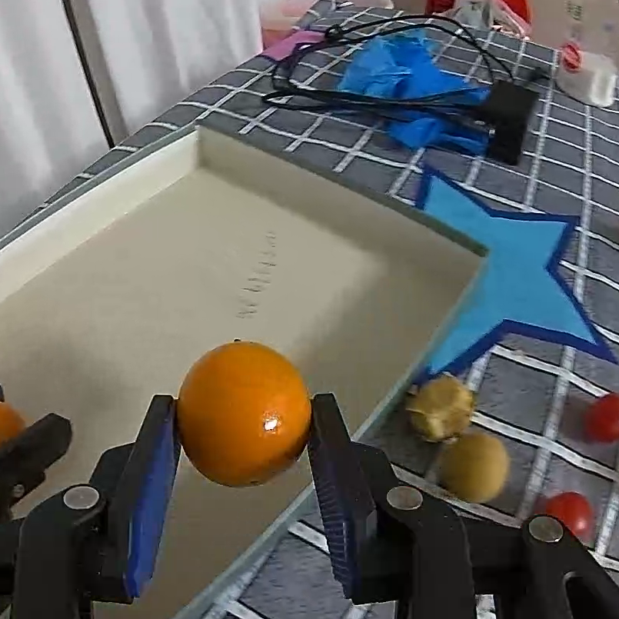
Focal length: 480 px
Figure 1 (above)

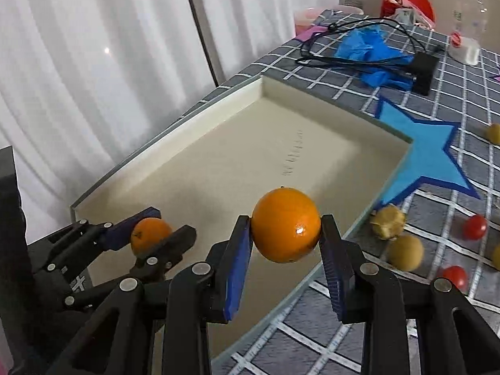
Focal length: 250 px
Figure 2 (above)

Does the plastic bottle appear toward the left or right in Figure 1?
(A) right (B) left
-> (A)
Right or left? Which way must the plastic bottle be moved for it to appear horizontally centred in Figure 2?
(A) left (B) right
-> (A)
